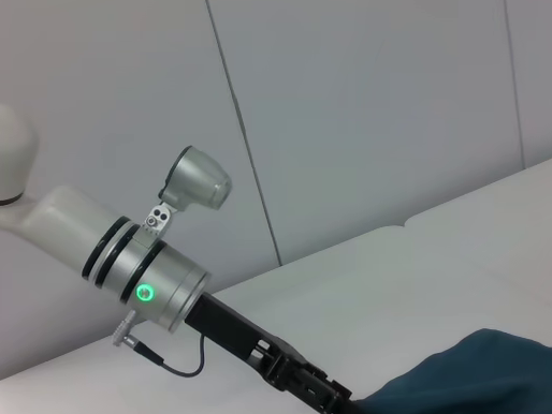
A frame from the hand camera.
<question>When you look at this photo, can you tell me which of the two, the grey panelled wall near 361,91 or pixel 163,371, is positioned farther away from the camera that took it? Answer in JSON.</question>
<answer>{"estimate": "grey panelled wall near 361,91"}</answer>
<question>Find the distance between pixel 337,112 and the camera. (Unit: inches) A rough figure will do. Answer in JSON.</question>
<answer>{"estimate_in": 32}</answer>
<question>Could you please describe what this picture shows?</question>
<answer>A silver and white robot arm with a black gripper reaches down to a dark piece of fabric on a white surface, with a pale panelled wall behind.</answer>
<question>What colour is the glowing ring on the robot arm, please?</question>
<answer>Green</answer>
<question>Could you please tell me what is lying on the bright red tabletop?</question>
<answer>The tabletop is white, not red; dark blue-teal fabric lies on it.</answer>
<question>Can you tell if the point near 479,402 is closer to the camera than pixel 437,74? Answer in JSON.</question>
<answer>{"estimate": true}</answer>
